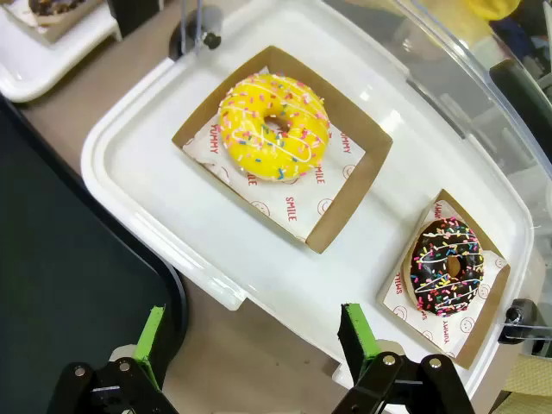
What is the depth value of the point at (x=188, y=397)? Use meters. 0.221 m from the camera.
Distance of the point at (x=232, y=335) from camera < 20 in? yes
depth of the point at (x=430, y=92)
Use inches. About 11.8 in.
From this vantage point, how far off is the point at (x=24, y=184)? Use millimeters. That's 216 mm.
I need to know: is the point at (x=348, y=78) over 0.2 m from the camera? yes
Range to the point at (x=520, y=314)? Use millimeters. Looks like 252 mm.
